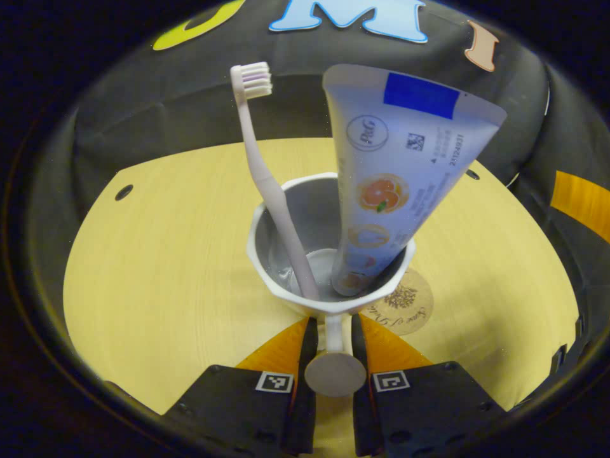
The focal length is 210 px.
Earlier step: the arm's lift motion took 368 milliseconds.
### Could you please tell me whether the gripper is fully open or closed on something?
Closed on a handle

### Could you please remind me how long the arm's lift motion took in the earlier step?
368 milliseconds

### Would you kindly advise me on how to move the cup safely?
Please keep the cup upright and move it slowly so that its contents don't tip out.

### Of the two, the surface at [212, 355] and the surface at [398, 314], which one is farther back?
The surface at [398, 314].

### The surface at [399, 370] and the surface at [467, 364]: which of them is farther from the lens?
The surface at [467, 364].

### Which one is closer to the lens, the pale wooden desktop at [162, 266] or the surface at [433, 334], in this image?
The surface at [433, 334].

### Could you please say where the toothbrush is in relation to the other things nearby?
The toothbrush is standing in a cup, to the left of a tube.

